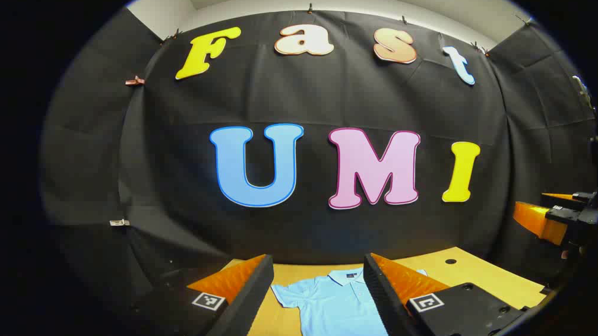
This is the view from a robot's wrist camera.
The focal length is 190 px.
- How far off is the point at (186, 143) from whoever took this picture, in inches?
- 25.3 in
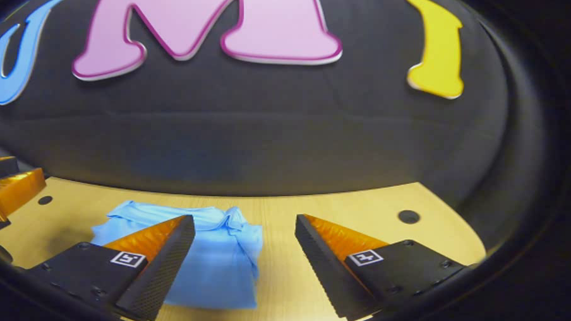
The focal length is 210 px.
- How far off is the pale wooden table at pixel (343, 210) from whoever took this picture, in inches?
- 18.7 in
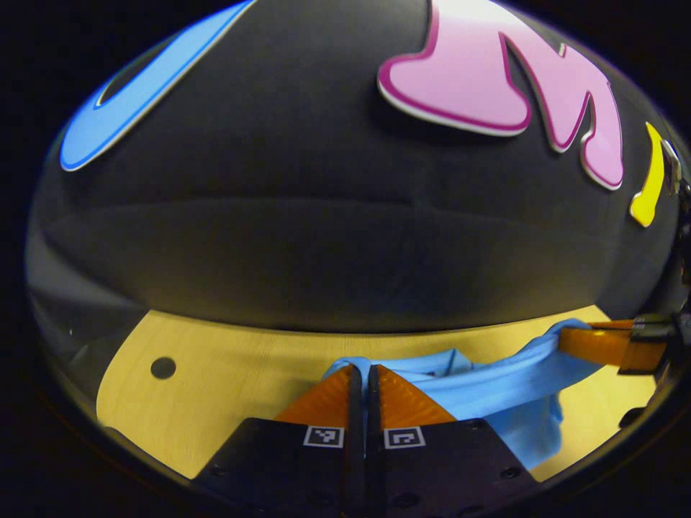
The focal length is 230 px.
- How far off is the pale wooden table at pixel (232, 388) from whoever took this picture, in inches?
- 9.5 in
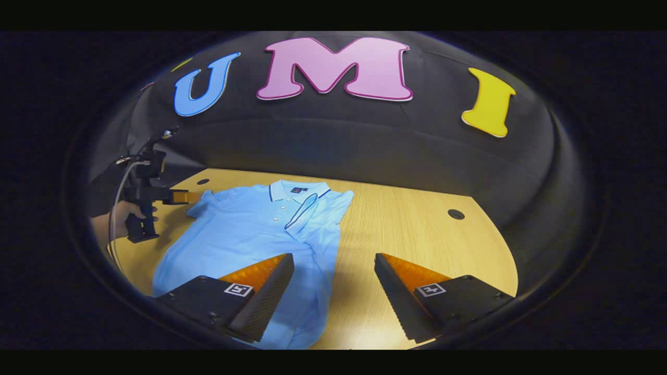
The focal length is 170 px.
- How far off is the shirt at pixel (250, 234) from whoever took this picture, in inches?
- 12.4 in
